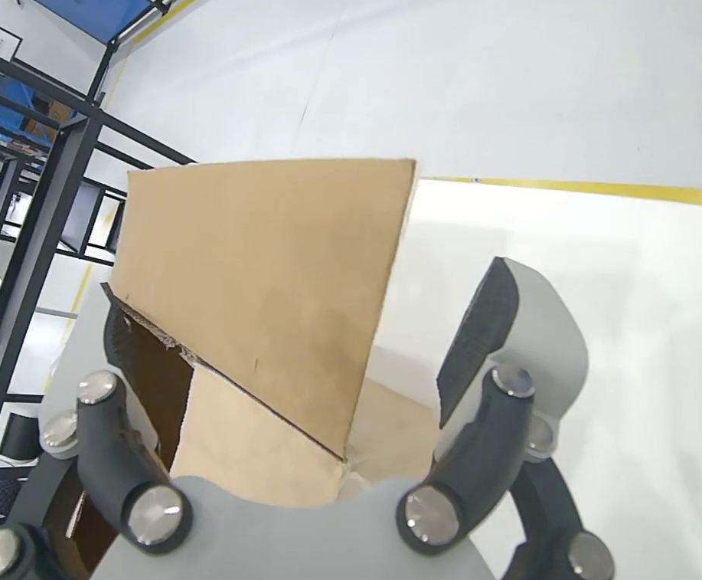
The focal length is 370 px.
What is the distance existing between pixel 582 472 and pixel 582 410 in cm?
3.4

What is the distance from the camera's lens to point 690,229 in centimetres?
22.0

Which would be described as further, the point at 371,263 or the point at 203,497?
the point at 371,263

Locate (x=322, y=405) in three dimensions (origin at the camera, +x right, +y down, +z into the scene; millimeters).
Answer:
(-12, 47, 152)

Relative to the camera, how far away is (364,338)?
0.465 feet

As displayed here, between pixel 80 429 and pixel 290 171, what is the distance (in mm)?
133

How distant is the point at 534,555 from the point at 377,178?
11.6 cm

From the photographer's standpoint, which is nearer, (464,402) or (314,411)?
(464,402)

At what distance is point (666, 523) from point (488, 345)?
0.213m

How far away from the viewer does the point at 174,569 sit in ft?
0.173

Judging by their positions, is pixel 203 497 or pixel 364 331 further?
pixel 364 331

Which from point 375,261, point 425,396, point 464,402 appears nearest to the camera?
point 464,402

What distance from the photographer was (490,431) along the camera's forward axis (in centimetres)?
7.4

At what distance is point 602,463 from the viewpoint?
0.231m

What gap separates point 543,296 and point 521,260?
7.89 inches

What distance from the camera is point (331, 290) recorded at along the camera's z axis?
0.153m

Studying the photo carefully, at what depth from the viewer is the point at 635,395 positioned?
0.743ft

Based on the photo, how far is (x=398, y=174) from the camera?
137mm

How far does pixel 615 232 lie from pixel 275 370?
225 millimetres

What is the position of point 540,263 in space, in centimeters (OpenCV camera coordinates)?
(12.8, -1.6, 26.6)

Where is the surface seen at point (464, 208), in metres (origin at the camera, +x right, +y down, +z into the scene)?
(0.089, -0.061, 0.303)

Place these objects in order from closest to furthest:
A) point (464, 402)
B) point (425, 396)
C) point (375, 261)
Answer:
point (464, 402), point (375, 261), point (425, 396)

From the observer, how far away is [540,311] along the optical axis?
0.282ft
